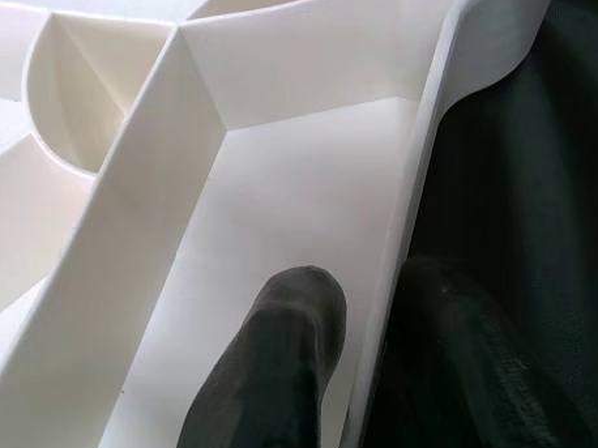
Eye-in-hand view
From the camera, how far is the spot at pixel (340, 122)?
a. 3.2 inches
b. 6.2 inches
b
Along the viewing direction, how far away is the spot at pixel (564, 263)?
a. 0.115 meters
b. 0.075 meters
a
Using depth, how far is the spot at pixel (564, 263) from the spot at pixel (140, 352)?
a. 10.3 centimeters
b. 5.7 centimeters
a
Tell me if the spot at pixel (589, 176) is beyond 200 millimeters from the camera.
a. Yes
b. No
b
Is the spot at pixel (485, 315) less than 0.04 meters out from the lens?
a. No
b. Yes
a
